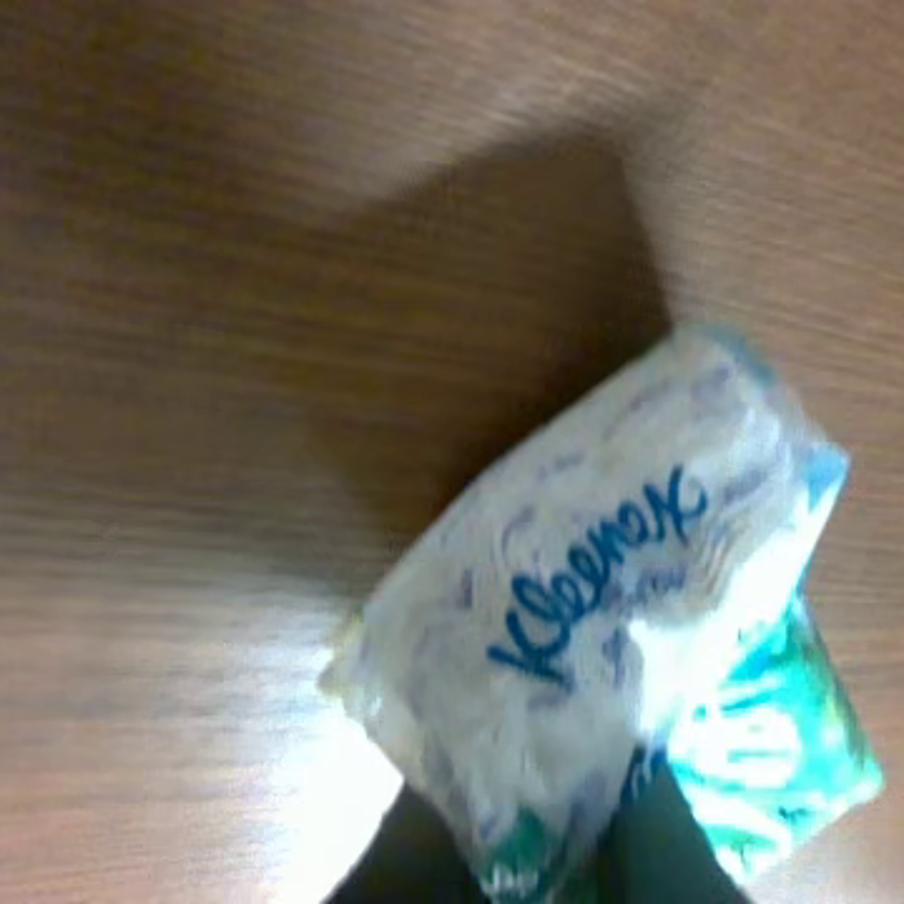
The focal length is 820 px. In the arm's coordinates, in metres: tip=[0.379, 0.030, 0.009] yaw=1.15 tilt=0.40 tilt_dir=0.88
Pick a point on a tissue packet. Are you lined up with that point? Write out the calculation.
Tissue packet: pixel (581, 644)
Spot straight below the gripper: (483, 641)
Gap right in the image ~ 0.000 m
Gap up in the image ~ 0.026 m
Image right, in the arm's axes = (cos(yaw), sin(yaw)) = (cos(1.15), sin(1.15)) = (0.408, 0.913)
Image up, in the arm's axes = (-sin(yaw), cos(yaw)) = (-0.913, 0.408)
Move = gap right * image right + gap up * image up = 0.000 * (0.408, 0.913) + 0.026 * (-0.913, 0.408) = (-0.024, 0.011) m
New position = tip + move = (0.379, 0.030) + (-0.024, 0.011) = (0.355, 0.041) m
Length of the move = sqrt((-0.024)**2 + 0.011**2) = 0.026 m
Lined up (within 0.02 m)? 0.026 >= 0.02, so no
